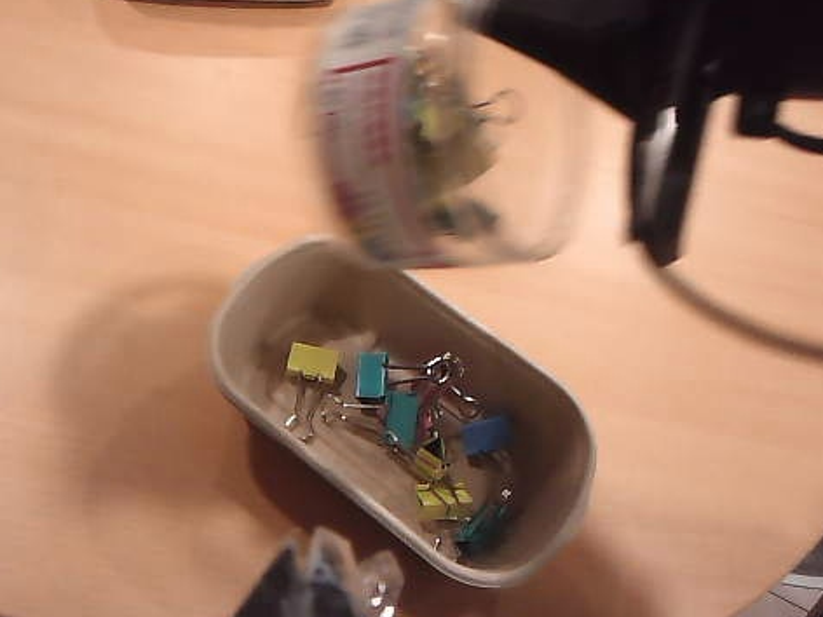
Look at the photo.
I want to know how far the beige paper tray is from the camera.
0.421 metres, roughly.
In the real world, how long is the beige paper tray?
Around 0.188 metres, longest side.
